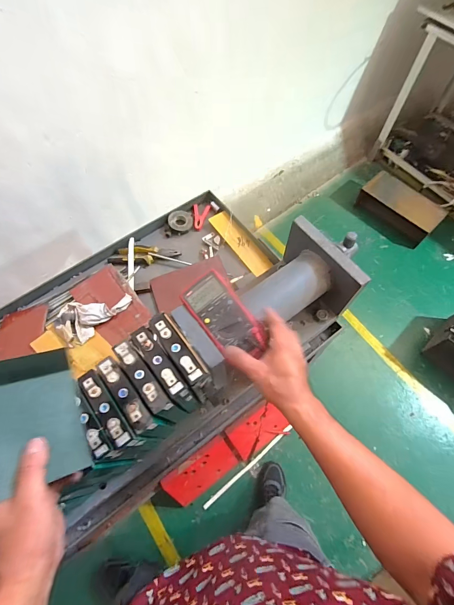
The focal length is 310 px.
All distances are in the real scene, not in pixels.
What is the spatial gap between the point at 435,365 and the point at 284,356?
52.81 inches

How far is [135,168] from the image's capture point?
1.342 m

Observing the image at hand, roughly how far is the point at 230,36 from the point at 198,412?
1.392 meters

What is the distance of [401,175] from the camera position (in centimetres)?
200.4

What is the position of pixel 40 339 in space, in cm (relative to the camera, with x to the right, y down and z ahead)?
(-47.0, 9.2, 79.5)

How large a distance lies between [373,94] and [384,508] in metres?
2.154

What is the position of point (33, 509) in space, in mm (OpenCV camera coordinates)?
(-189, 203, 308)

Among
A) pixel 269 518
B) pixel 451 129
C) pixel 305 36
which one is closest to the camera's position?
pixel 269 518

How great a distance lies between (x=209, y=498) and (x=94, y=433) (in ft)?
3.317

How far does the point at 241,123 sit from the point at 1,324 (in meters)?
1.322

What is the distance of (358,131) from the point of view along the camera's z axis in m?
1.986

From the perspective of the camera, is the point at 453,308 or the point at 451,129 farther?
the point at 451,129

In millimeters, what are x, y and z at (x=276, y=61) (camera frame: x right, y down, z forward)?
(222, -1086, 1419)

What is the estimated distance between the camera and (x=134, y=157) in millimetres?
1313

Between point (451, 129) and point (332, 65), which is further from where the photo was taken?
point (451, 129)

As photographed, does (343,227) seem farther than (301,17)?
Yes

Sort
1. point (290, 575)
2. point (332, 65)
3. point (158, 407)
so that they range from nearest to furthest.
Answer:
1. point (290, 575)
2. point (158, 407)
3. point (332, 65)

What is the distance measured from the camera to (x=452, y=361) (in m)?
1.390

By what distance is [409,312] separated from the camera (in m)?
1.603

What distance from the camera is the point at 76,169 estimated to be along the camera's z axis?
1.178 metres

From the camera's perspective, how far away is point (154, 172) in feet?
4.626

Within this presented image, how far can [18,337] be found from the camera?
82.7 cm

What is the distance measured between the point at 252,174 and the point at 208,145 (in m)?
0.350
